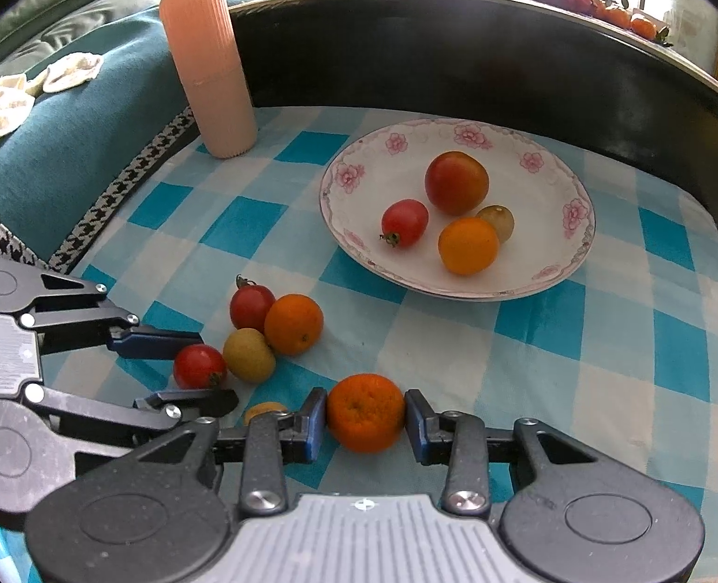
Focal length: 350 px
(1) Find out if the orange mandarin at (364, 412) is farther than 2 in from the camera
[A] No
[B] Yes
Solution: B
(2) Find out if the point at (210, 172) is farther than 30 in from the camera
[A] No
[B] Yes
Solution: A
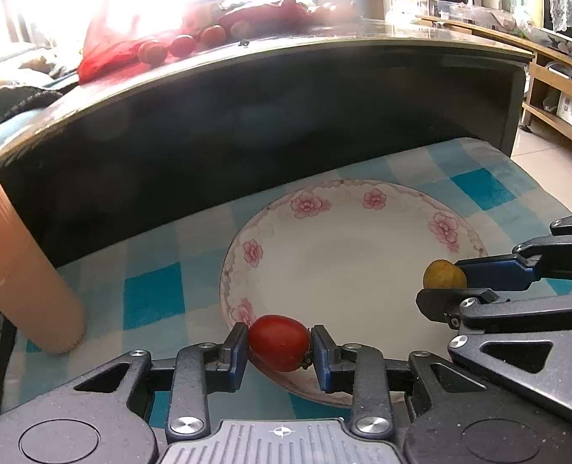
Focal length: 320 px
(3) Find out if the point at (386, 197) is farther than 6 in from the camera
[A] Yes
[B] No
Solution: A
(4) Find out if the point at (471, 248) is farther than 3 in from the camera
[A] No
[B] Yes
Solution: B
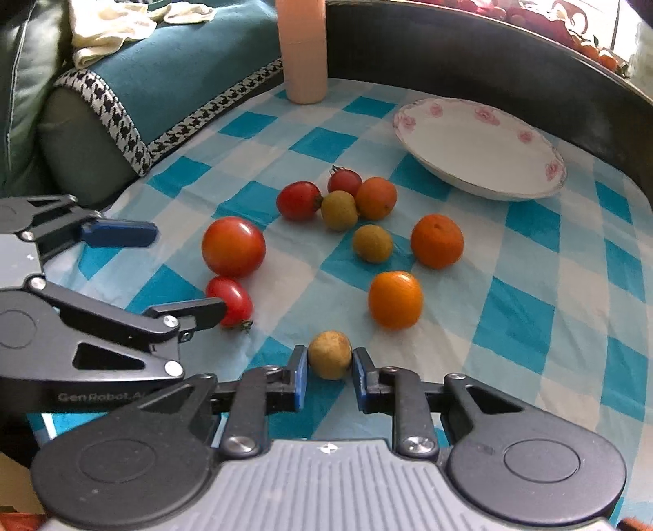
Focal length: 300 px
(5) Find out if the tall pink cylinder at (303, 49) is farther than 21 in from the camera
[A] Yes
[B] No
Solution: B
(6) Find out if the big tomato at (233, 246) is farther than 5 in from the camera
[A] No
[B] Yes
Solution: B
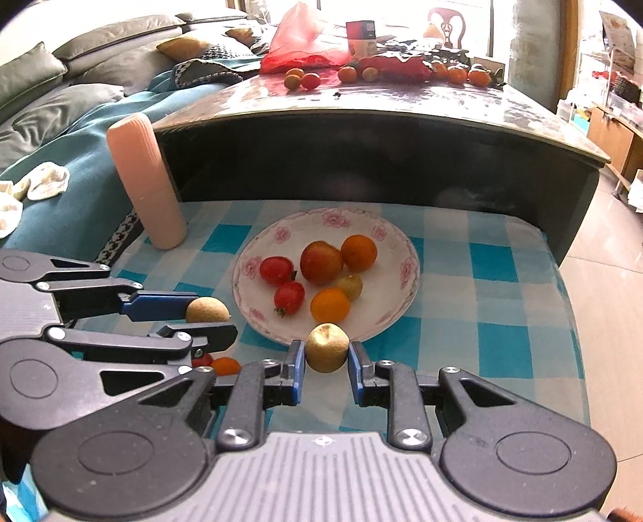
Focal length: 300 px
(7) Find out if the checked cloth at (498, 305) is farther than 20 in from the camera
[A] No
[B] Yes
Solution: A
(8) Find out if the dark desk at (402, 105) is farther than 7 in from the camera
[A] Yes
[B] No
Solution: A
